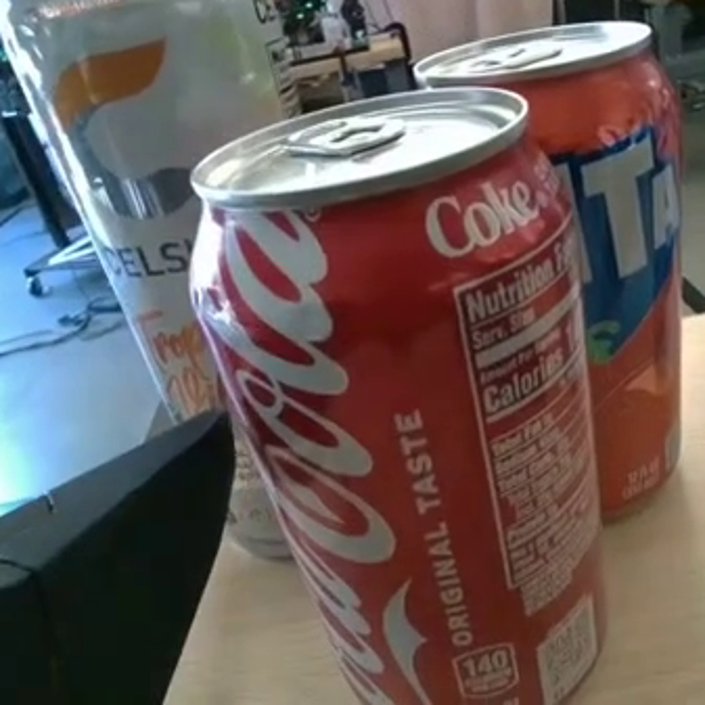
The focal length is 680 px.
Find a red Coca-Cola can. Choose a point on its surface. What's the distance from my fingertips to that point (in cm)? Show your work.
Where the fingertips would meet: at (495, 447), depth ≈ 10.9 cm
Red Coca-Cola can: at (388, 247), depth ≈ 8.8 cm
Ahead = object depth - fingertip depth = 8.8 - 10.9 = -2.1 cm
Right of the fingertips ≈ -1.6 cm
Down from the fingertips ≈ -2.9 cm
Straight-line distance = √(ahead² + right² + down²) = √((-2.1)² + (-1.6)² + (-2.9)²) = 3.9 cm
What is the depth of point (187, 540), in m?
0.09
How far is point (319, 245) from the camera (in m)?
0.09
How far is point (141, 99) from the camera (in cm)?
13.1
